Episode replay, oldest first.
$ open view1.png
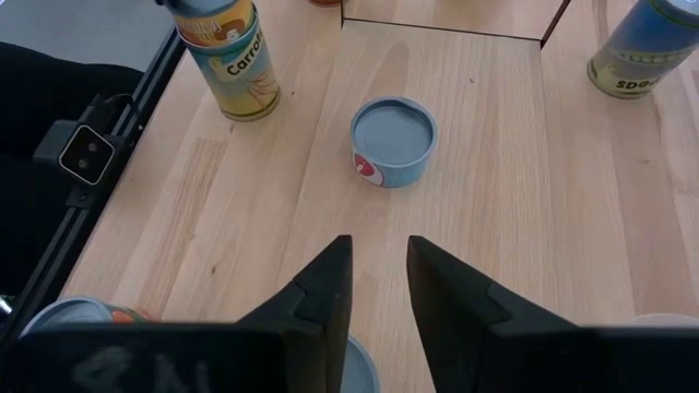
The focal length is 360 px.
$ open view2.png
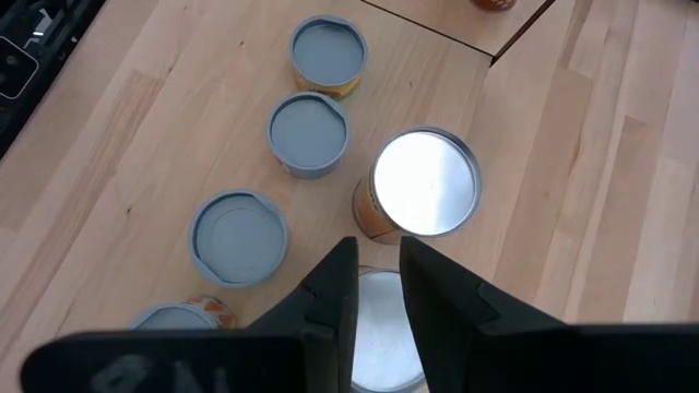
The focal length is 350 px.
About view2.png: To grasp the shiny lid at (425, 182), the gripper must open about 2.7 inches.
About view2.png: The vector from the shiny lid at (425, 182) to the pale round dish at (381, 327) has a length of 3.4 inches.
